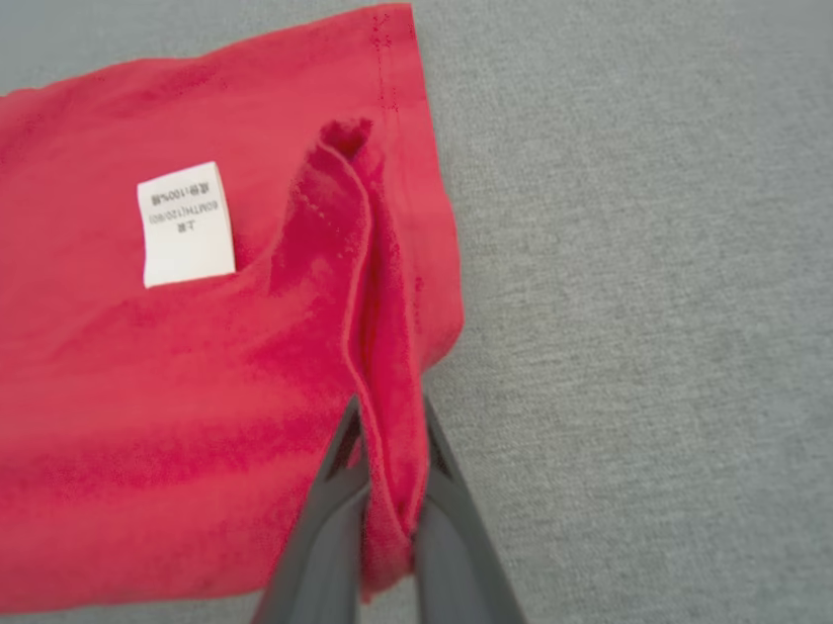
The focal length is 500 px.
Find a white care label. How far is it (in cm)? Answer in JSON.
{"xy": [181, 198], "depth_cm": 14.3}
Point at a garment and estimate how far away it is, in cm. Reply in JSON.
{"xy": [24, 433], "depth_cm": 15.0}
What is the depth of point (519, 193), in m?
0.175
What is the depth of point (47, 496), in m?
0.145
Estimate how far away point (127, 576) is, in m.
0.135
